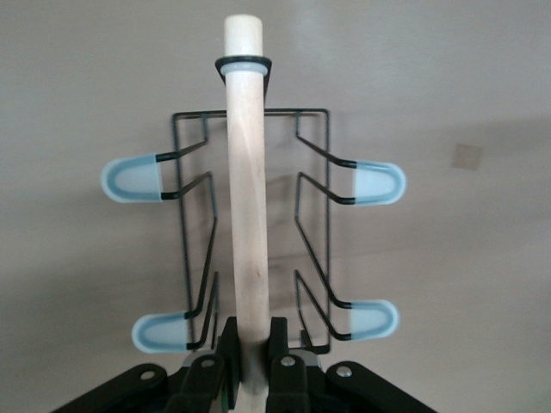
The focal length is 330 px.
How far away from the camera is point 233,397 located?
13.1 cm

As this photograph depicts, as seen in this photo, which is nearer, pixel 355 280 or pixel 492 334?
pixel 355 280

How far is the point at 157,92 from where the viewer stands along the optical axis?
0.940ft

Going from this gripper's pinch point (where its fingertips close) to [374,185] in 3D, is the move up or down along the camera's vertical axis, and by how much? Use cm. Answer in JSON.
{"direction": "up", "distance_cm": 7.3}

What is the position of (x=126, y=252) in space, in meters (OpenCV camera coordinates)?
(-0.145, 0.040, 0.317)

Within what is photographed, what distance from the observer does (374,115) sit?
0.308 m

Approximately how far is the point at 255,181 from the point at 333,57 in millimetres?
217

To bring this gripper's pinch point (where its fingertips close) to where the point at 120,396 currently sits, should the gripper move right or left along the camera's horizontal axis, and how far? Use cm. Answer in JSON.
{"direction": "left", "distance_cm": 3.7}

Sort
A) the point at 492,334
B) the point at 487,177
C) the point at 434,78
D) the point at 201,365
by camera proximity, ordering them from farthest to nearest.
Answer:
the point at 492,334 > the point at 487,177 > the point at 434,78 > the point at 201,365

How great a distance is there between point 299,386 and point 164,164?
0.248 meters

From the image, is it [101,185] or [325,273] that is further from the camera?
[325,273]

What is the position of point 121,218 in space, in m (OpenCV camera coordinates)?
(-0.146, 0.008, 0.309)

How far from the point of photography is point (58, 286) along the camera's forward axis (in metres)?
0.318

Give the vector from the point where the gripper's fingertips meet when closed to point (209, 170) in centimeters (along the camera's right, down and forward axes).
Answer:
(-5.3, -9.8, 14.2)

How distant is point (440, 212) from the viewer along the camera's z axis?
34.0cm

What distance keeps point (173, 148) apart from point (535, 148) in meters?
0.356

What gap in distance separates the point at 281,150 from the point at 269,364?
0.214 meters

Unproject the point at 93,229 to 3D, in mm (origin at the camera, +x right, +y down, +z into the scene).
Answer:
(-172, 18, 309)

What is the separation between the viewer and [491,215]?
1.140 ft

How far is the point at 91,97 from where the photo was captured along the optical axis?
0.927ft

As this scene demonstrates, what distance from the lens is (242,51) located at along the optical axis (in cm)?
11.8

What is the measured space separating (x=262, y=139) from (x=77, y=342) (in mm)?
327

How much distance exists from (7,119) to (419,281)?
16.49 inches

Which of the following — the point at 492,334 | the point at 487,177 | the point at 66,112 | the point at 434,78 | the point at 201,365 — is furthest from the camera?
the point at 492,334

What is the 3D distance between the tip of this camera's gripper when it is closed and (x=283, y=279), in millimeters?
174

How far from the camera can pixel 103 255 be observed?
316mm

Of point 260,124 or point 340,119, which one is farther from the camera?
point 340,119
